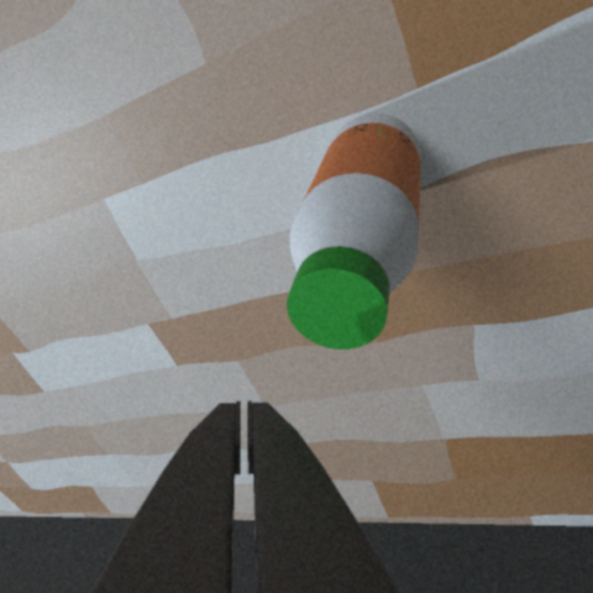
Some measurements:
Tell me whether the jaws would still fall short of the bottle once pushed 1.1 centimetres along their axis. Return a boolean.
true

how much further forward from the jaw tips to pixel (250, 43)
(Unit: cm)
13.4 centimetres

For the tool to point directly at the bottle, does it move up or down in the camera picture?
up

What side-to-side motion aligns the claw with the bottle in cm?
3.6 centimetres right

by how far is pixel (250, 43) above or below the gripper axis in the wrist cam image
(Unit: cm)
11.1 centimetres up

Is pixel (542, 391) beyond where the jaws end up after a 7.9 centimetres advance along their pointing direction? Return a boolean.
true

